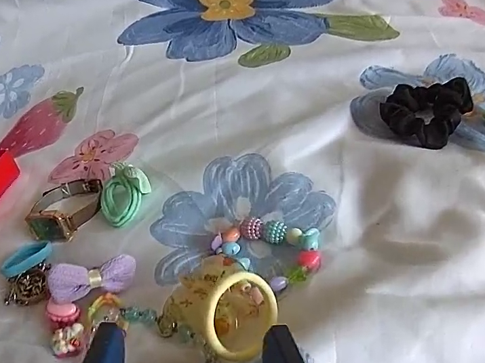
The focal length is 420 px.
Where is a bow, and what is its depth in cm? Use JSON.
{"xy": [70, 280], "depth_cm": 21.6}
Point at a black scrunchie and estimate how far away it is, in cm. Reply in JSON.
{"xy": [446, 99], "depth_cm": 24.7}
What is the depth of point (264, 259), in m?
0.230
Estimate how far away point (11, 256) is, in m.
0.280
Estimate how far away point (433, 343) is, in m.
0.149
